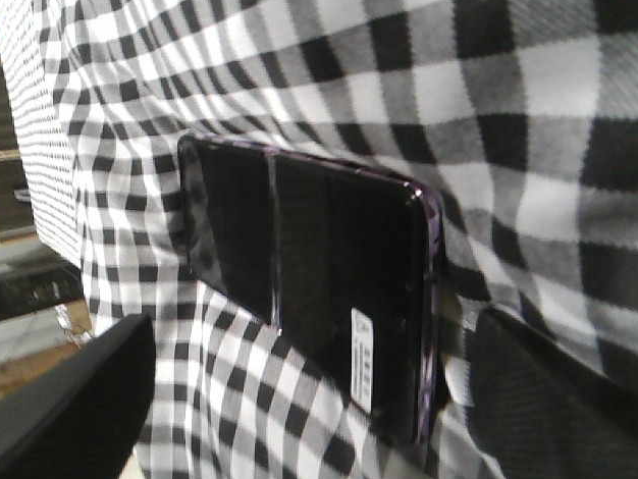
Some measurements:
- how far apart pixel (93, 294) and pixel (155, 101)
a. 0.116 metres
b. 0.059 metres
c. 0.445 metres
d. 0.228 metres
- a.
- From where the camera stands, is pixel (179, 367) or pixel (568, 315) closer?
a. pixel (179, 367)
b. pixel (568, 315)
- b.
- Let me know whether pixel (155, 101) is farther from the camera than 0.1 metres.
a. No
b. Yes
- b.
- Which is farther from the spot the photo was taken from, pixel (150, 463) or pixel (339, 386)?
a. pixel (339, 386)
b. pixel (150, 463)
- b.
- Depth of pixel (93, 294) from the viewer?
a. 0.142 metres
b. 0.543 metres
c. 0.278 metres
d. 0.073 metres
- c.
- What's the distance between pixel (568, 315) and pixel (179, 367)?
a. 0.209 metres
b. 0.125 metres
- a.
